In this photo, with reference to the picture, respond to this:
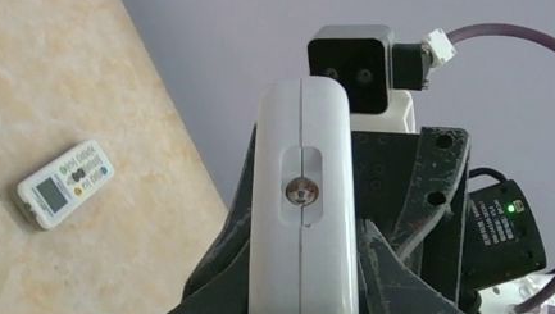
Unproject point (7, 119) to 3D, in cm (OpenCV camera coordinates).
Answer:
(-25.6, -3.5, 54.5)

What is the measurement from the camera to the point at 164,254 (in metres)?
0.681

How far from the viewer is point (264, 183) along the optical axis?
0.098 metres

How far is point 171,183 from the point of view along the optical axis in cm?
75.8

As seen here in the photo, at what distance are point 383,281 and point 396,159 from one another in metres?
0.146

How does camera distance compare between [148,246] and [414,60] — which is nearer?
[414,60]

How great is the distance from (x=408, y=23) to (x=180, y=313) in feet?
2.499

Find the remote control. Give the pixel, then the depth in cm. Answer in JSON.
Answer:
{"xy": [304, 226], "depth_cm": 9.4}

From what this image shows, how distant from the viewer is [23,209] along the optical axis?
517 millimetres

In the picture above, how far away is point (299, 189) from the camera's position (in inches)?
3.82

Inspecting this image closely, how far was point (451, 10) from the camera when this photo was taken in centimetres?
77.1

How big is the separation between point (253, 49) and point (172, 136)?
18.5 cm

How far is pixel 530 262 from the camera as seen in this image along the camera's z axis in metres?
0.301

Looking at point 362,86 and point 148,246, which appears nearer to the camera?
point 362,86

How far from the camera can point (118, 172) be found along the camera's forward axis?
664 mm

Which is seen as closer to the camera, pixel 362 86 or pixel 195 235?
pixel 362 86

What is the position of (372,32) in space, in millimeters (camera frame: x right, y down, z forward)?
(48, -62, 275)

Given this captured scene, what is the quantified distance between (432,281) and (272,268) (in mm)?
158
